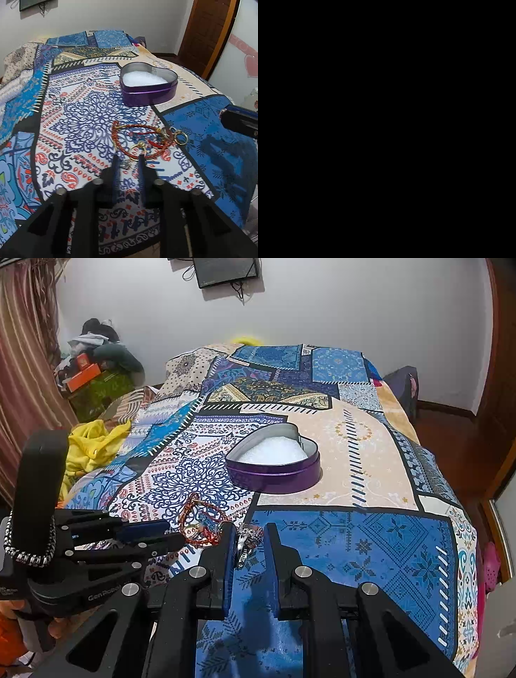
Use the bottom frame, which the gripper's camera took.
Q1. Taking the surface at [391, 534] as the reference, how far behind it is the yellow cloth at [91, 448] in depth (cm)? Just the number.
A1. 39.6

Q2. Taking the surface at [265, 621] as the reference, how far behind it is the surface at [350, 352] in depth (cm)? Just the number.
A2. 54.8

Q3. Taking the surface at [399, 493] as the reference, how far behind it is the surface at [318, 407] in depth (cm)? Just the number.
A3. 18.2

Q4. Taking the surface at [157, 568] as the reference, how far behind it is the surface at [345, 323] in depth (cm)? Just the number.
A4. 95.6

